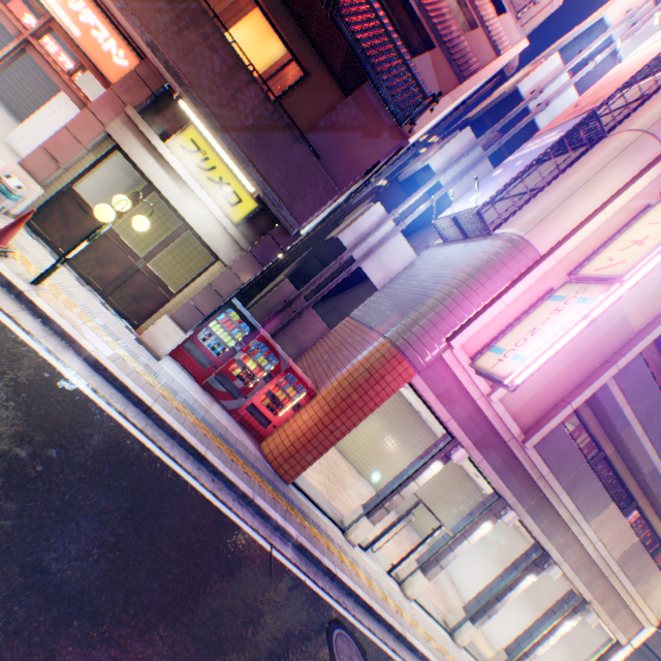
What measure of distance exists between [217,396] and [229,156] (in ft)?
18.4

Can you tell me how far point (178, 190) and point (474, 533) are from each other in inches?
489

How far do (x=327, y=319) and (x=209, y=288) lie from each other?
805 cm

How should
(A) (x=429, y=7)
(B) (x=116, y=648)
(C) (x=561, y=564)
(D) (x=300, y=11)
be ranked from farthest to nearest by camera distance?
(C) (x=561, y=564)
(A) (x=429, y=7)
(D) (x=300, y=11)
(B) (x=116, y=648)

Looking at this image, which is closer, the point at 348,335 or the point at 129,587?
the point at 129,587

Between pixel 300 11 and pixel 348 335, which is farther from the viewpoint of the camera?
pixel 348 335

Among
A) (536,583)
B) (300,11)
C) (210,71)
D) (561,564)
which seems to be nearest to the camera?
(210,71)

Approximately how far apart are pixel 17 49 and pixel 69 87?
1.05 m

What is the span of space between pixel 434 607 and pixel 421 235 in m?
15.0

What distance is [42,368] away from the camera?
489 centimetres

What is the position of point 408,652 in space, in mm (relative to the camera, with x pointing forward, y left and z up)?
(8109, -1913, -7894)

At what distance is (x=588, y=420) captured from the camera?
11.6 metres

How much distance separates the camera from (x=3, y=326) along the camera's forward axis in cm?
482

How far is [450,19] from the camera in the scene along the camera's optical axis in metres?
9.36

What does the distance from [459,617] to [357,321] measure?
1060 centimetres

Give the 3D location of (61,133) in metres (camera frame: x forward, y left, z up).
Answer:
(6.54, 5.32, 3.89)

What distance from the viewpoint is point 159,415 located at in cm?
614

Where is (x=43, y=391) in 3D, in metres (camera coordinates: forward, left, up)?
(4.60, 3.99, -0.86)

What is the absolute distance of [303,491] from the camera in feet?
29.8

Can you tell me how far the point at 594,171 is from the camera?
903 cm

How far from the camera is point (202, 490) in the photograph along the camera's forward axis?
19.6 feet

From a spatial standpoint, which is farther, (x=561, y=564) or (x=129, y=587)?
(x=561, y=564)

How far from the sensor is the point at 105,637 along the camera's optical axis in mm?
3178
